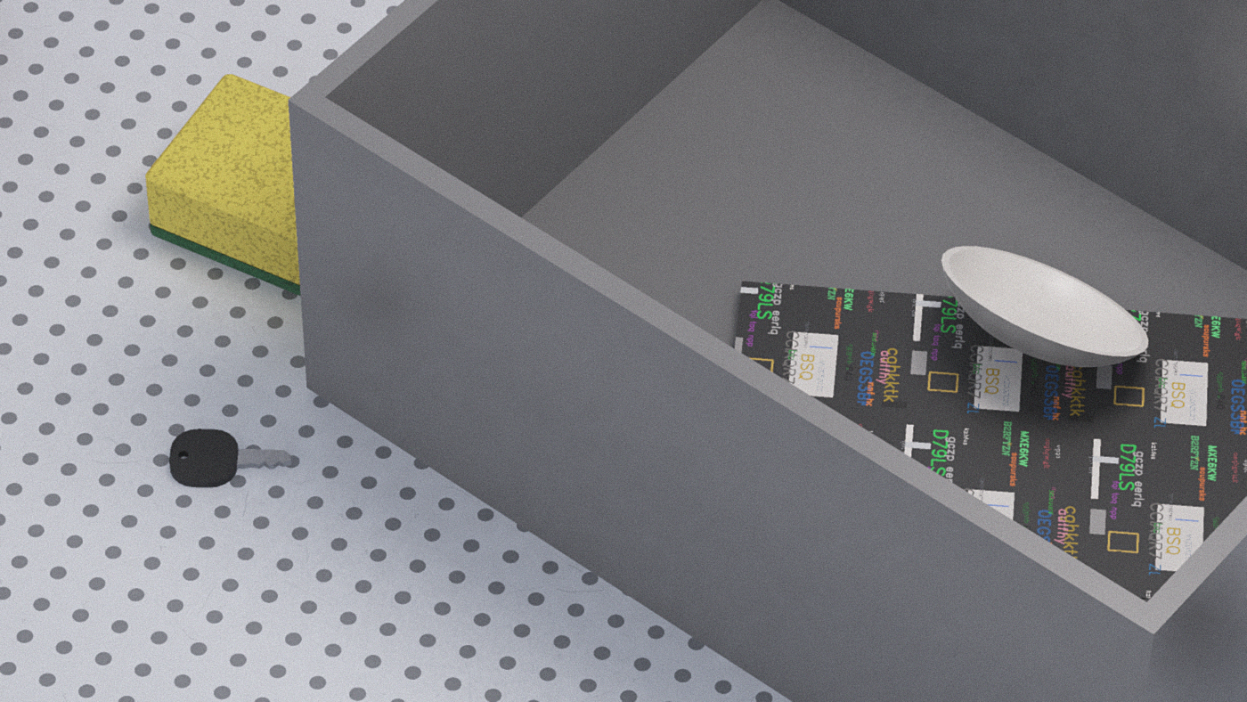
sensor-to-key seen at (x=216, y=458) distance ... 6.7 feet
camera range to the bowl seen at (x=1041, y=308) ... 6.8 feet
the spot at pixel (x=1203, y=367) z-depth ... 6.8 feet
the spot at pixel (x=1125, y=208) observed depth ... 7.0 feet
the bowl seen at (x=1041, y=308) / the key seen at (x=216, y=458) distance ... 1.1 feet
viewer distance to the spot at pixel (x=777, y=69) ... 7.1 feet
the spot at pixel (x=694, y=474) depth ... 6.3 feet
